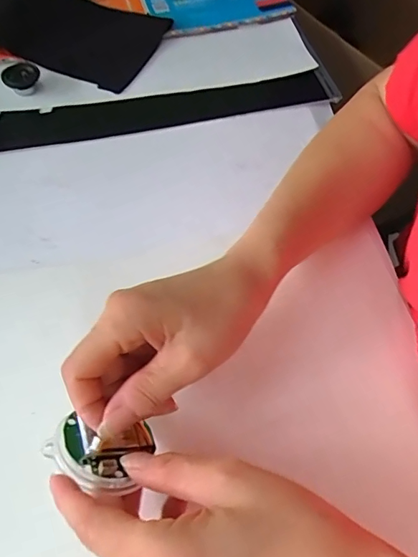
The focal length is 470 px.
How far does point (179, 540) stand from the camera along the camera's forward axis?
0.194m

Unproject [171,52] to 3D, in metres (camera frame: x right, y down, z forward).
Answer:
(-0.040, -0.243, 0.500)

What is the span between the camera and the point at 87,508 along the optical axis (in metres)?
0.219

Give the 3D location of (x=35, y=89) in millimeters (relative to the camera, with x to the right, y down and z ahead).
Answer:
(-174, -190, 468)

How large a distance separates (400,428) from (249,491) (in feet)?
0.463

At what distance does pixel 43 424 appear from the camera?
0.323 m

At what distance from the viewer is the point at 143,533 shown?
19.8 cm

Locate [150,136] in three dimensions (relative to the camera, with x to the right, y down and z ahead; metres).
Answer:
(-0.055, -0.134, 0.441)

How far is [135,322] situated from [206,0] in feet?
1.553

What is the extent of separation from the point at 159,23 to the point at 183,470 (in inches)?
19.61

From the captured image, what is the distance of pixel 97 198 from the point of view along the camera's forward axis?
417mm

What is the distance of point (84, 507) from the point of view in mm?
221

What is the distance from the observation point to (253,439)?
299 mm

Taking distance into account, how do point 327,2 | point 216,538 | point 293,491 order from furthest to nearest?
point 327,2
point 293,491
point 216,538

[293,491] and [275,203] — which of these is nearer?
[293,491]

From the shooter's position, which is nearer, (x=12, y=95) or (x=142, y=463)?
(x=142, y=463)

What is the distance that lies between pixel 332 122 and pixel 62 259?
0.244 meters

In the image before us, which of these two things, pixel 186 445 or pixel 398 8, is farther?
pixel 398 8

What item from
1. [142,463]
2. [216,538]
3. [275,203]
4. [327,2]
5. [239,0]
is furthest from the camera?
[327,2]

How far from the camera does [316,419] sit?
0.310 m

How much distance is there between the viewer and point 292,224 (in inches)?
12.27

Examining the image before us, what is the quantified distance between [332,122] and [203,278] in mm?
190

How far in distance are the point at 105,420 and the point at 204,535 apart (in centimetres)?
8.0
